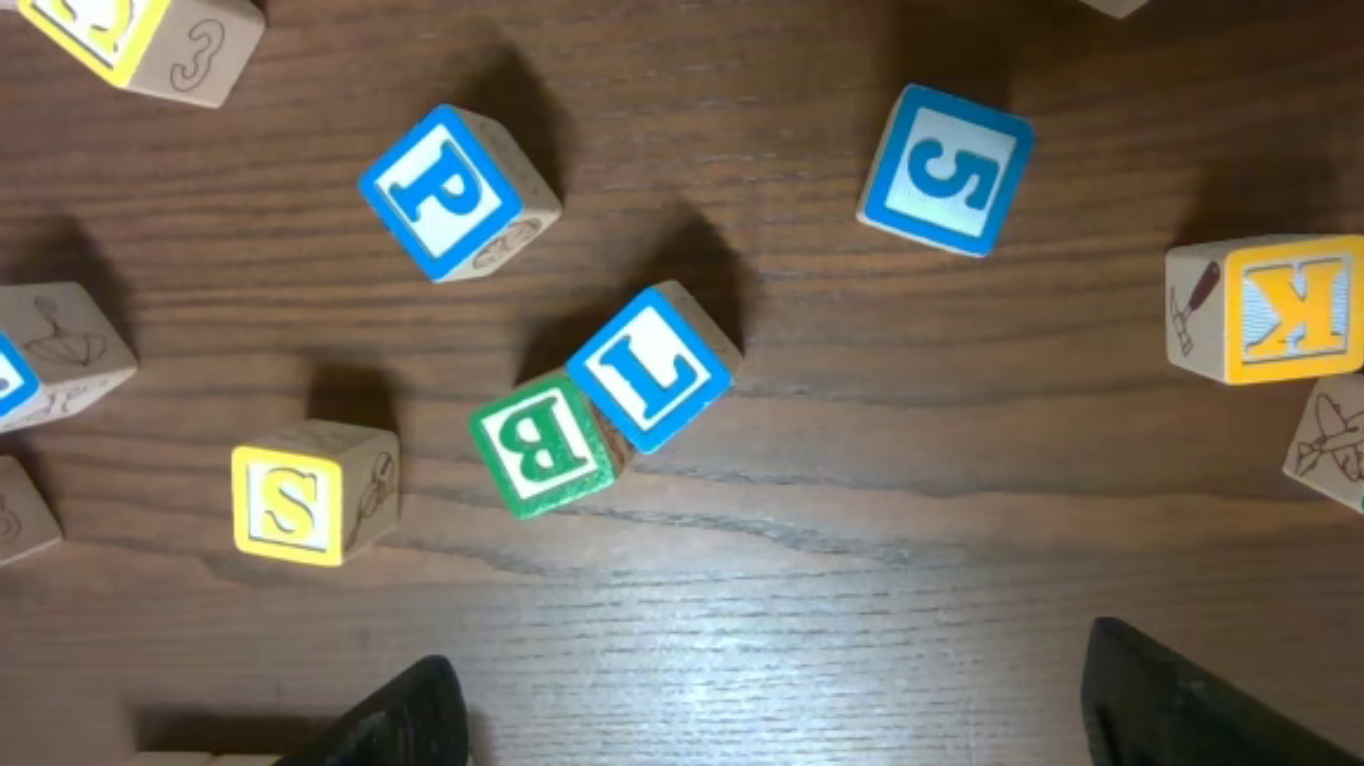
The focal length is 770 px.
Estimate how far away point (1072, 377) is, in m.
0.20
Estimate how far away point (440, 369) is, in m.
0.22
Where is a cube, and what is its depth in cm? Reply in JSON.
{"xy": [313, 474], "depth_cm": 19.6}
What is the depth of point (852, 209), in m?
0.20
